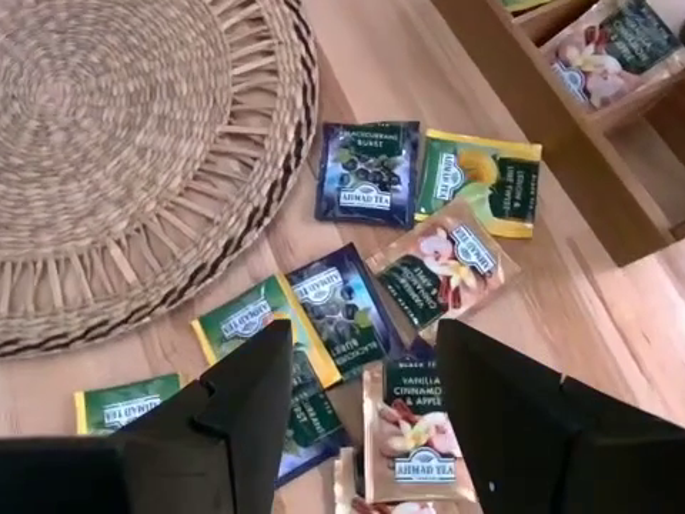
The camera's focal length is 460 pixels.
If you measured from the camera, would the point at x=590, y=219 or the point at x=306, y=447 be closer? the point at x=306, y=447
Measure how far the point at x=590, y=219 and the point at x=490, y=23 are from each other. 138 mm
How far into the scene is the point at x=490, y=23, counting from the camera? 298 mm
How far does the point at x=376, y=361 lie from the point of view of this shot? 266 mm
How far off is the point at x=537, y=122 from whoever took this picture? 298 mm
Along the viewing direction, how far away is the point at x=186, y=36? 326 mm
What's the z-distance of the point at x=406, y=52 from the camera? 334 mm
